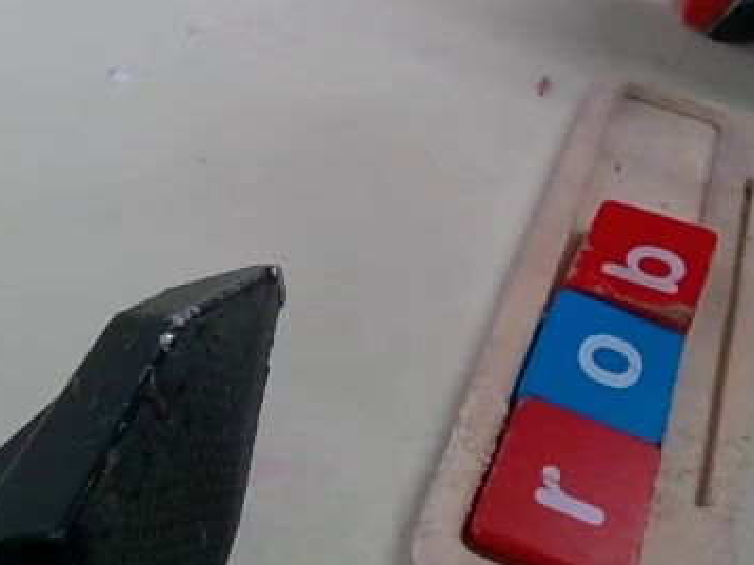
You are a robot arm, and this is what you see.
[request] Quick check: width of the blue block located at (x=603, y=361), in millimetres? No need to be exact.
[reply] It measures about 31 mm.
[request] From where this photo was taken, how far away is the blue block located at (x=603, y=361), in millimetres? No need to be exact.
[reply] 183 mm from the camera.
